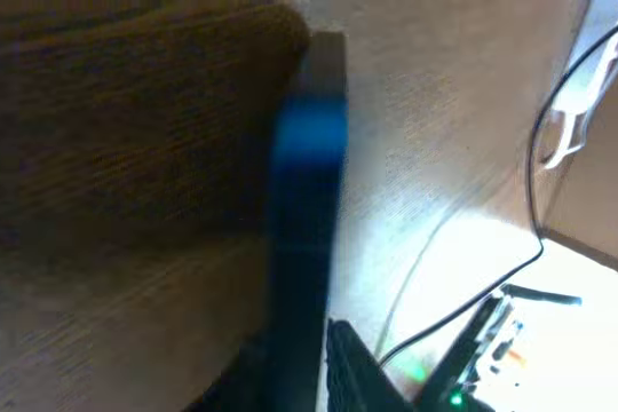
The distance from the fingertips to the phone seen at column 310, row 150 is 6.1 cm.
